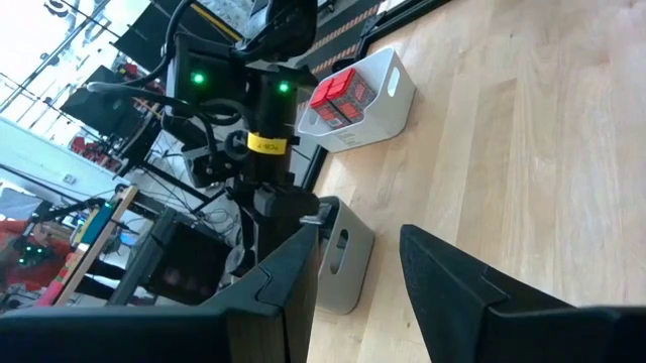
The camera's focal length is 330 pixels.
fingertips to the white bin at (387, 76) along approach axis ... 43.6 centimetres
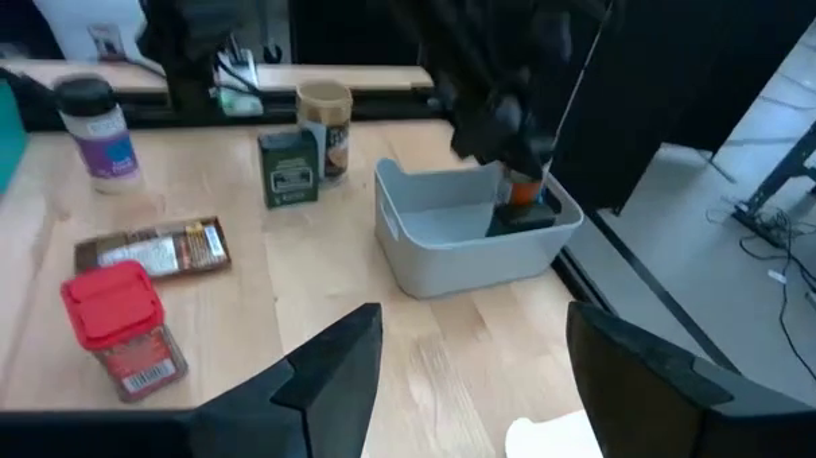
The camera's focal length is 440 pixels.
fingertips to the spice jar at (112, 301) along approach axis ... 15.6 centimetres
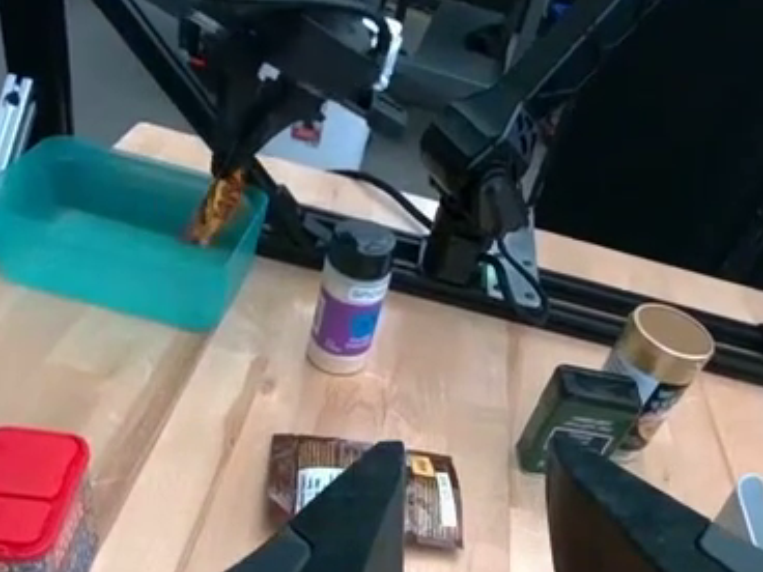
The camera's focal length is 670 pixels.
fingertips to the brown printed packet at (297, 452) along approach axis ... 28.8 centimetres
